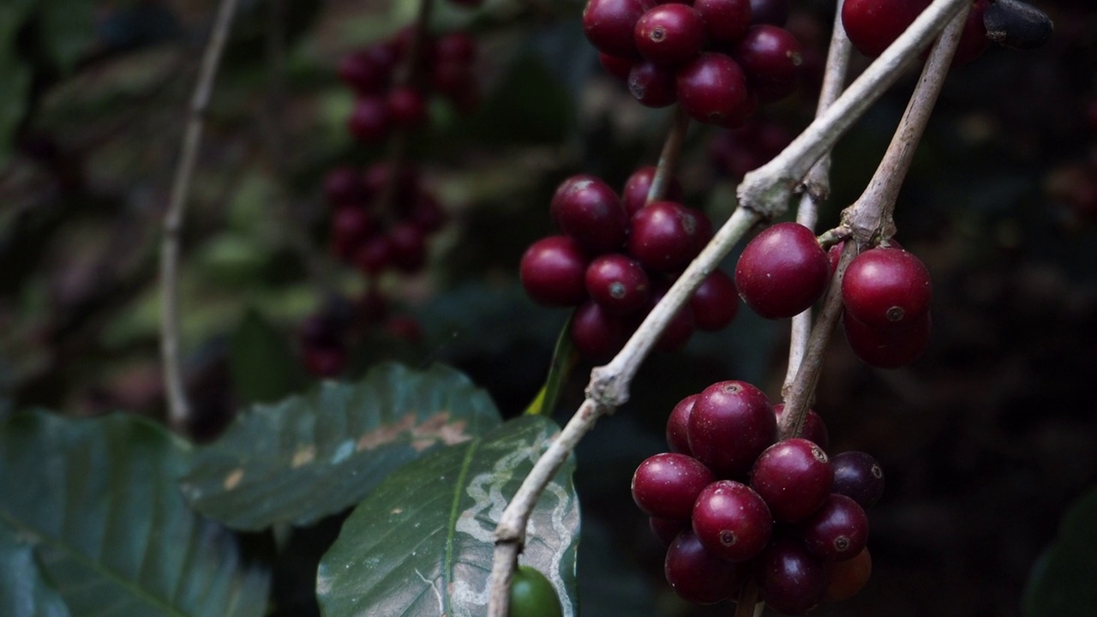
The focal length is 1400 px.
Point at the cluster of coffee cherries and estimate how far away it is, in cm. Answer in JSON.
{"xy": [757, 504], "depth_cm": 20.0}
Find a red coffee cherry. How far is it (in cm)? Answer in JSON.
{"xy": [886, 288], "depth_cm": 19.8}
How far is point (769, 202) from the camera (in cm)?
20.3
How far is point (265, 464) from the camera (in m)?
0.298
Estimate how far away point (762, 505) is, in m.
0.201
